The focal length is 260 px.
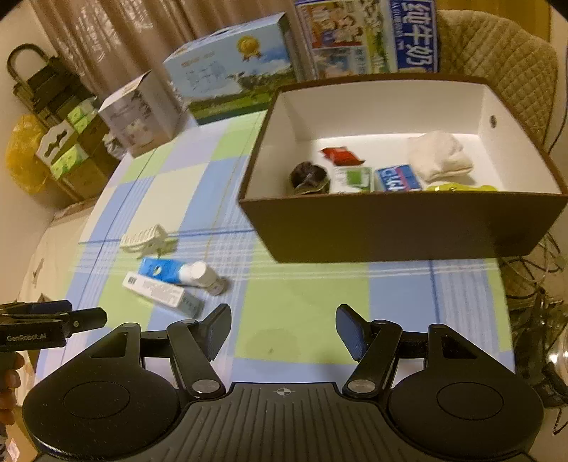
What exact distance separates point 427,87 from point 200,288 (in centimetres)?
44.4

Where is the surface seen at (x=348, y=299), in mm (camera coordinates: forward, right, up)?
(282, 72, -58)

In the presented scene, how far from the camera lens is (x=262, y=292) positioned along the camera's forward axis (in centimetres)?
31.6

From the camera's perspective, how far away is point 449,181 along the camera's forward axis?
1.046 feet

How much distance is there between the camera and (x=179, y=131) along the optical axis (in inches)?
24.63

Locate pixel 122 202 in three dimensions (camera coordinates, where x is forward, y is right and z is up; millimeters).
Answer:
(529, -371, 103)

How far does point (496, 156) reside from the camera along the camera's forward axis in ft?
0.955

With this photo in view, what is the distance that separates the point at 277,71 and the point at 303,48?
0.100 m

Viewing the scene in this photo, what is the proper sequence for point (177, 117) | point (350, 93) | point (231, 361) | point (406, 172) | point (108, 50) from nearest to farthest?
point (231, 361) < point (406, 172) < point (350, 93) < point (177, 117) < point (108, 50)

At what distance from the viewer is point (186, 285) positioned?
35.5cm

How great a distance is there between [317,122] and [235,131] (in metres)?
0.211

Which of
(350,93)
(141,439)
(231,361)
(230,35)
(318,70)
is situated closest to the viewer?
(141,439)

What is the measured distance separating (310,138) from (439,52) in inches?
13.74

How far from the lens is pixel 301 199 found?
0.220 meters

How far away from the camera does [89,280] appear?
42.9 centimetres

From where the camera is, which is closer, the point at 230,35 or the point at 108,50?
the point at 230,35

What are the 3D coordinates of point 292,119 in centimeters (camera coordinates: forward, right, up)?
(41.0, 1.5, 21.2)

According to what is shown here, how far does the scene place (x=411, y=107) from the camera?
1.124 feet

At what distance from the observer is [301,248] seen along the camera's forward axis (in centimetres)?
29.3

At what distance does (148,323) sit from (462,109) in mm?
587

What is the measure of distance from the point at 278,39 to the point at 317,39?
0.095 m

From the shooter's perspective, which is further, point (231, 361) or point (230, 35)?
point (230, 35)

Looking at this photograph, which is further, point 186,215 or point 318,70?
point 318,70
